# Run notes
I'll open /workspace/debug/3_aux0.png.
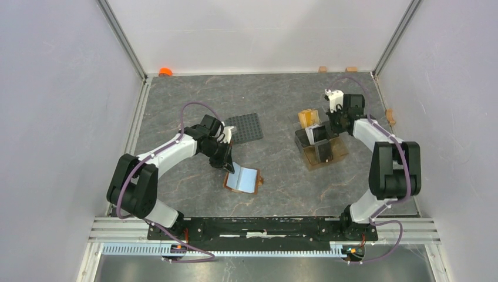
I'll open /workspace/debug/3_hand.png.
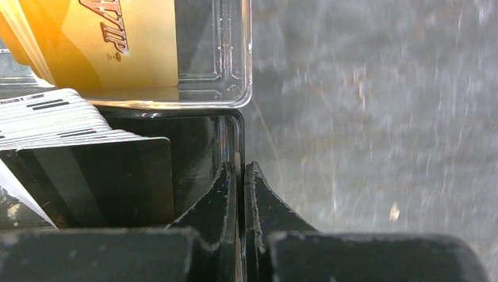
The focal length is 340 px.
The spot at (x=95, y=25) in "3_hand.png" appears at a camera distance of 13.8 cm.
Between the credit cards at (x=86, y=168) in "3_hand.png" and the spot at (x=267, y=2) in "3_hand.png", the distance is 12.2 cm.
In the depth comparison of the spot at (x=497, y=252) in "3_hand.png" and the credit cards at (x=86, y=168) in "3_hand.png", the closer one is the credit cards at (x=86, y=168) in "3_hand.png".
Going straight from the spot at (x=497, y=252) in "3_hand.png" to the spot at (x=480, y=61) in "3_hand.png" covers 13.5 cm.
